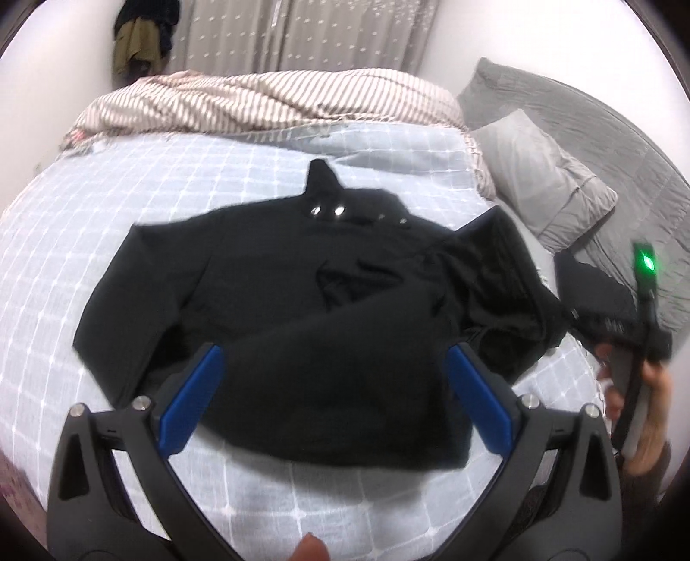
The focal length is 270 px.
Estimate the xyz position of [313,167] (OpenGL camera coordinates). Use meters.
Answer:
(-0.049, 0.213, -0.497)

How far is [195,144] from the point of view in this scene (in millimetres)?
594

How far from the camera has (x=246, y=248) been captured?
14.42 inches

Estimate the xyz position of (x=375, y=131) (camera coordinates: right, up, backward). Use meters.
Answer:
(0.098, 0.371, -0.616)

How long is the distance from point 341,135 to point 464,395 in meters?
0.666

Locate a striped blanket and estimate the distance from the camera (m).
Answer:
(268, 99), 0.637 m

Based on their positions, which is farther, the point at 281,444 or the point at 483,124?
the point at 483,124

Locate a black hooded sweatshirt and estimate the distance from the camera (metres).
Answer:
(268, 311), 0.309 metres

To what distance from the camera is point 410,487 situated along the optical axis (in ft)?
0.641

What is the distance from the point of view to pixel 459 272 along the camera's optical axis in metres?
0.311

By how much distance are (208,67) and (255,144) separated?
1.524 metres

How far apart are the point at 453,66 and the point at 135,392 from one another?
2.103 m

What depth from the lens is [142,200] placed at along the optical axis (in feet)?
1.338

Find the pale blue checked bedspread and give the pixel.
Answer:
(86, 225)

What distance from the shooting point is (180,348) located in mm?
246

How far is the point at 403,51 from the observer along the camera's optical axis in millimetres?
1567

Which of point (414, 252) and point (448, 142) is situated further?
point (448, 142)

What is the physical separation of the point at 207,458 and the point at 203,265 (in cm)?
24.1

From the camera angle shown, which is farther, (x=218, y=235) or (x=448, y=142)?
(x=448, y=142)

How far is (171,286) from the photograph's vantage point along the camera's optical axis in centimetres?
28.9
